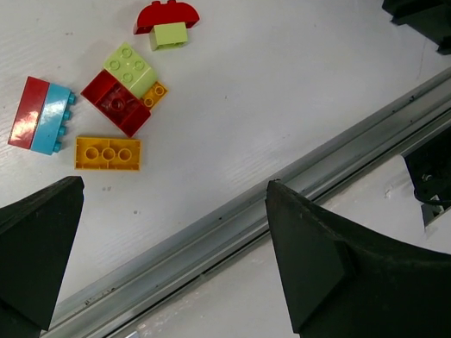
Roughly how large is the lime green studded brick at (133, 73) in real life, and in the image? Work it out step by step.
True size ≈ 4.6 cm
Edge pixels: (113, 53), (149, 88)
Size in the image = √((149 - 113)² + (88 - 53)²) = 50 px
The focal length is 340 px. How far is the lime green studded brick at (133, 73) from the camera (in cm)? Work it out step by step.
Depth = focal length × true size / size in the image = 340 × 4.6 / 50 = 31.3 cm
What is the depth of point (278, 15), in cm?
39.4
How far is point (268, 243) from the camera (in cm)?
40.9
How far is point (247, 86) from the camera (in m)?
0.39
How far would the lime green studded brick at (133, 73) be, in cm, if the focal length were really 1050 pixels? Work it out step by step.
Depth = focal length × true size / size in the image = 1050 × 4.6 / 50 = 96.6 cm
